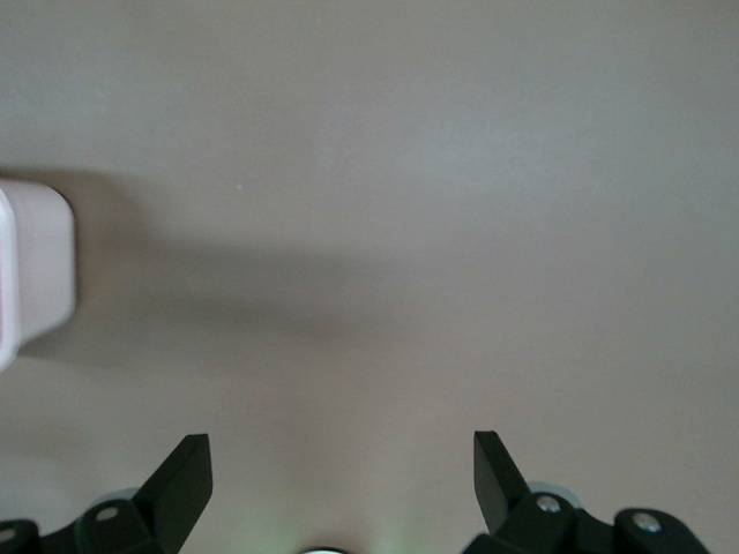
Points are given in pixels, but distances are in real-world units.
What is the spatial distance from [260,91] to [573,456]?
2.124 ft

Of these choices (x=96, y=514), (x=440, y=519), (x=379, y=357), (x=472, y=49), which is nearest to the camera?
(x=96, y=514)

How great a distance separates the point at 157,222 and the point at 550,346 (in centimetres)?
55.2

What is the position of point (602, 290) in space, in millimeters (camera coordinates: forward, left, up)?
(579, -300, -15)

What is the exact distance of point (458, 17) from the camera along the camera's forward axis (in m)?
0.529

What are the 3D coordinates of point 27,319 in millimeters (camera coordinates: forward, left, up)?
(517, 403, -47)

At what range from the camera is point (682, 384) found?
1.955 feet

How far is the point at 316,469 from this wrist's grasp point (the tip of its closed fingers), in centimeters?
53.9

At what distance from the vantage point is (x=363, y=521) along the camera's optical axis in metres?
0.662

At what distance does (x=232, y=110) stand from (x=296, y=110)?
0.082 meters

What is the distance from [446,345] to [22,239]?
0.516 meters

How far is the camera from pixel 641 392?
0.601 meters

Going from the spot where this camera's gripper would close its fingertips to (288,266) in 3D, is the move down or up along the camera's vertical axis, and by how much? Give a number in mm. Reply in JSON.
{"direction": "up", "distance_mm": 77}

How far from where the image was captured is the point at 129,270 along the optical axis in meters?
0.611

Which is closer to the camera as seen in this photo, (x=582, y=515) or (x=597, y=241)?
(x=582, y=515)

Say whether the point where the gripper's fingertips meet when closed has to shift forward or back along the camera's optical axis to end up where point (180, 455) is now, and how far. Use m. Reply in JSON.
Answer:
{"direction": "back", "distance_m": 0.032}

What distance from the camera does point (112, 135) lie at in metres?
0.579

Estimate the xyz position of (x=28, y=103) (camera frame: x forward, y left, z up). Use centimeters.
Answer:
(57.6, 44.7, 22.9)

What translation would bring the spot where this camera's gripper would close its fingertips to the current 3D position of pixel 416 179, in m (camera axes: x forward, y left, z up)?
(0.403, -0.067, 0.186)

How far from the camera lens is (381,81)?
54.8 centimetres

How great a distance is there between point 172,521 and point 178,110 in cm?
56.3

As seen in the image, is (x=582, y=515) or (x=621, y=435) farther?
(x=621, y=435)

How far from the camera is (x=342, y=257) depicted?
0.591m

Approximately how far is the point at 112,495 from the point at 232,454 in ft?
0.687

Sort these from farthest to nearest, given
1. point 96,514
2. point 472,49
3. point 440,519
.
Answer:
point 440,519 > point 472,49 > point 96,514

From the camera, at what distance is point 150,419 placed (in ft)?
2.135

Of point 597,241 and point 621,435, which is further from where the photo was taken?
point 621,435
